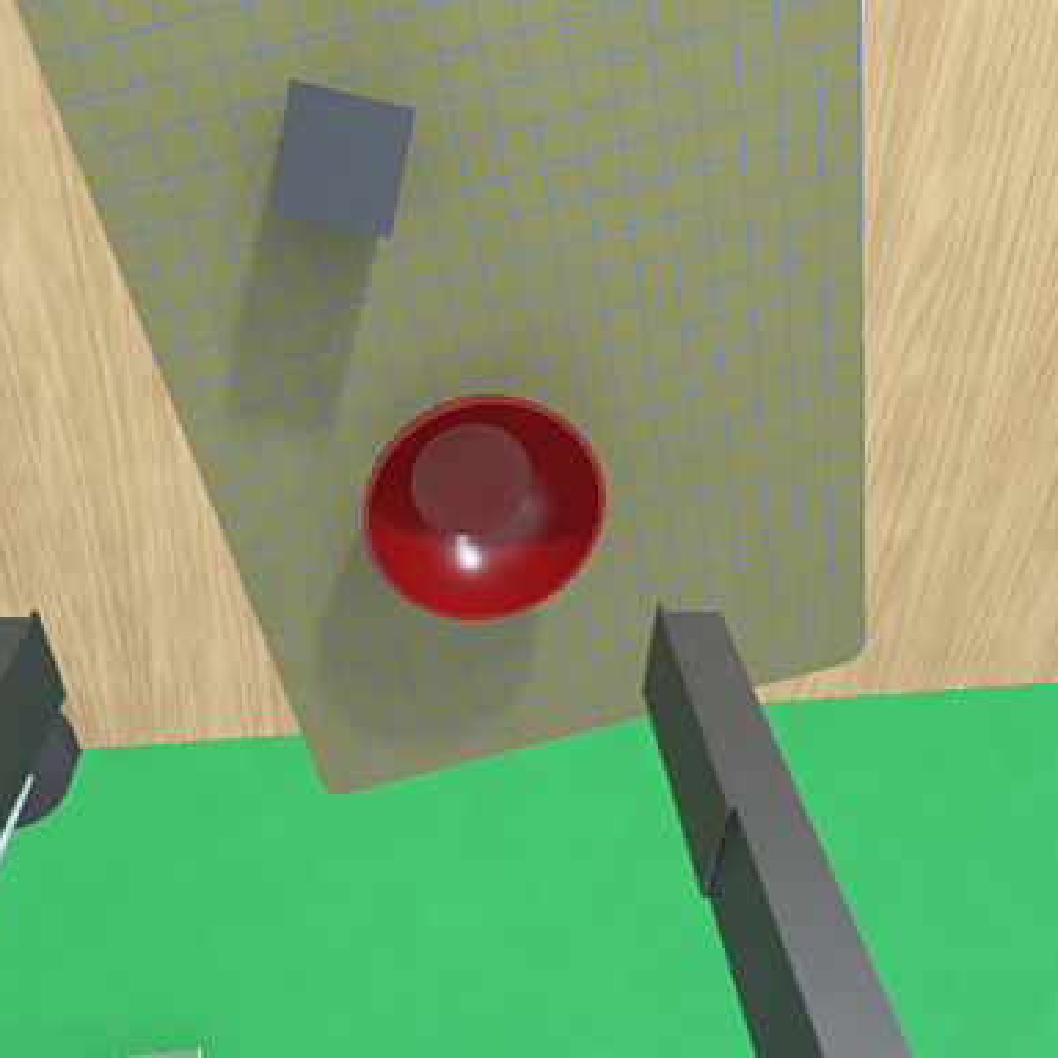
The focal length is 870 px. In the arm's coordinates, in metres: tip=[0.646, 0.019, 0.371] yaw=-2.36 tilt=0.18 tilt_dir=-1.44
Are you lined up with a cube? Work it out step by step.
Cube: at (343, 158)
Spot straight below the gripper: (325, 252)
Offset right in the picture ~ 0.008 m
Offset up in the picture ~ 0.041 m
Picture right, in the arm's axes = (cos(yaw), sin(yaw)) = (cos(-2.36), sin(-2.36)) = (-0.710, -0.704)
Picture up, in the arm's axes = (-sin(yaw), cos(yaw)) = (0.704, -0.710)
Move = offset right * picture right + offset up * picture up = 0.008 * (-0.710, -0.704) + 0.041 * (0.704, -0.710) = (0.023, -0.035) m
New position = tip + move = (0.646, 0.019) + (0.023, -0.035) = (0.669, -0.016) m
Distance to move = sqrt(0.023**2 + (-0.035)**2) = 0.042 m
Lined up (within 0.02 m)? 0.042 >= 0.02, so no
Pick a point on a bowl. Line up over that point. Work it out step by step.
Bowl: at (483, 508)
Spot straight below the gripper: (325, 252)
Offset right in the picture ~ 0.072 m
Offset up in the picture ~ -0.126 m
Picture right, in the arm's axes = (cos(yaw), sin(yaw)) = (cos(-2.36), sin(-2.36)) = (-0.710, -0.704)
Picture up, in the arm's axes = (-sin(yaw), cos(yaw)) = (0.704, -0.710)
Move = offset right * picture right + offset up * picture up = 0.072 * (-0.710, -0.704) + (-0.126) * (0.704, -0.710) = (-0.140, 0.039) m
New position = tip + move = (0.646, 0.019) + (-0.140, 0.039) = (0.506, 0.058) m
Distance to move = sqrt((-0.140)**2 + 0.039**2) = 0.145 m
Lined up before moving (within 0.02 m)? 0.145 >= 0.02, so no
